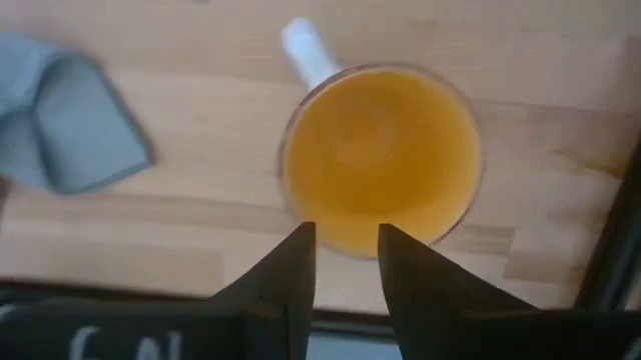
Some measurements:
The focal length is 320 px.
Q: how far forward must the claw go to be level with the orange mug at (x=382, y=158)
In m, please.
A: 0.129 meters
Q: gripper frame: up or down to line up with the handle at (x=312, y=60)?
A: Up
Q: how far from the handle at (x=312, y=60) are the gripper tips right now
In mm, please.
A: 80 millimeters
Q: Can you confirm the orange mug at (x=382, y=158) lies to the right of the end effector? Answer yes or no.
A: Yes
